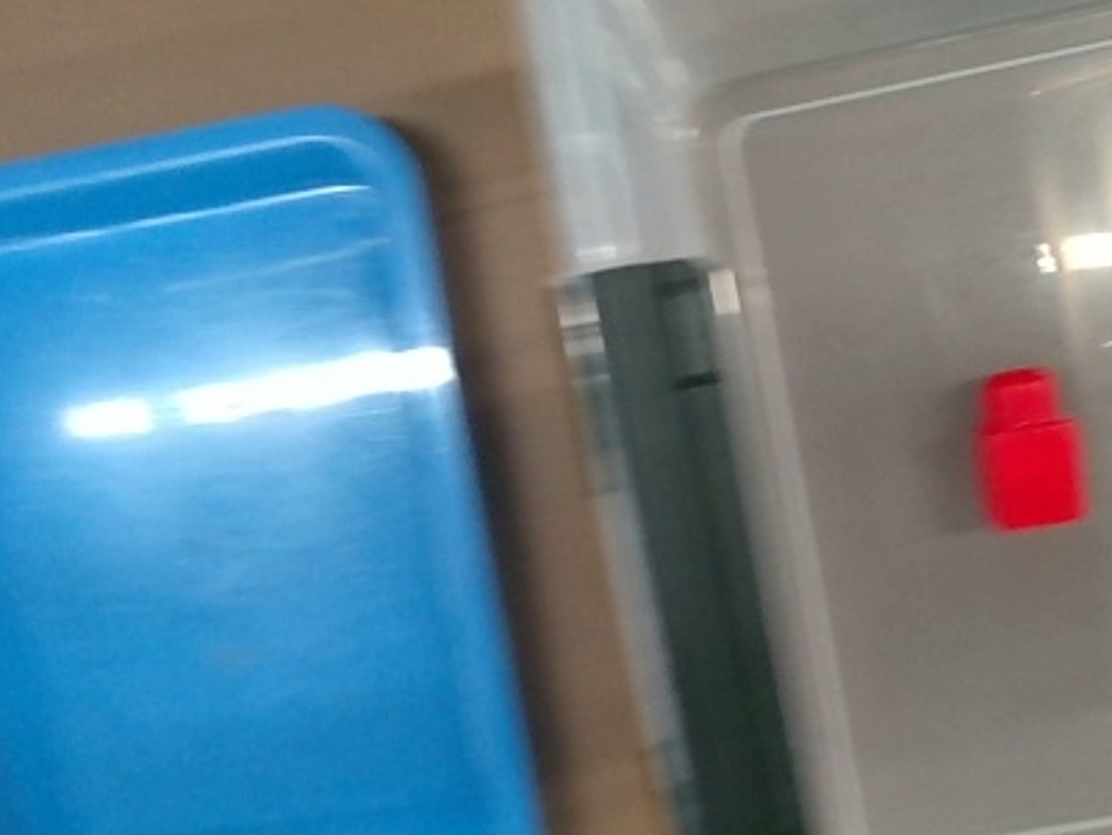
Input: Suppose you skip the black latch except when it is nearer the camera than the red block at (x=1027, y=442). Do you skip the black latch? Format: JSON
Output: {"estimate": "no"}
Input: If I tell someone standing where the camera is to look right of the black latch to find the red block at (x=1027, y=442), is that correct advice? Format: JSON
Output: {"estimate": "yes"}
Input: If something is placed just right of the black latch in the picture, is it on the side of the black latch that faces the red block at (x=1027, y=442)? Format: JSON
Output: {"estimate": "yes"}
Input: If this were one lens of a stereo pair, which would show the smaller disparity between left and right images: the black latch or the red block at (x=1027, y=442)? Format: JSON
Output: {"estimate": "the red block"}
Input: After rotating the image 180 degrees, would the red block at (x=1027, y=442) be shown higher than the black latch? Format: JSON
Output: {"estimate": "no"}
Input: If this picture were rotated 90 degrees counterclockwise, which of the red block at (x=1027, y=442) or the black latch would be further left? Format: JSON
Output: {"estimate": "the red block"}
